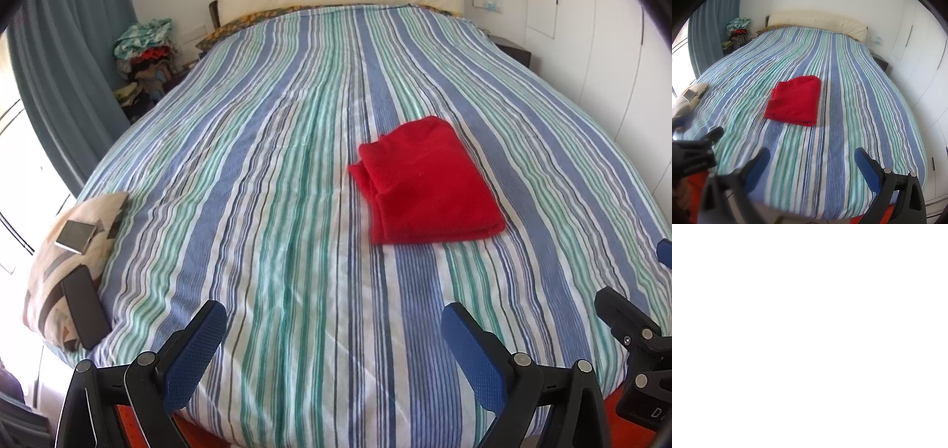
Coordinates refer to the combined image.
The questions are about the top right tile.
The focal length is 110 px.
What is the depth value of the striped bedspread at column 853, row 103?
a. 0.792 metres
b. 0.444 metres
b.
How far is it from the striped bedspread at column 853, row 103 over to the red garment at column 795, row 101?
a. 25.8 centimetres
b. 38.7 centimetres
a.
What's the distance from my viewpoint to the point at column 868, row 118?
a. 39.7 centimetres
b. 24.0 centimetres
a.
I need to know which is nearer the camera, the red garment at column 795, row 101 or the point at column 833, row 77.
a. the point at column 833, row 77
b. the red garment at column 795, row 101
b.
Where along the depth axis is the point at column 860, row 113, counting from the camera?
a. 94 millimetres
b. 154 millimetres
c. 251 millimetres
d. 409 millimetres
d.
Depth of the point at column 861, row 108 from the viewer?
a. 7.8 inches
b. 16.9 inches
b.
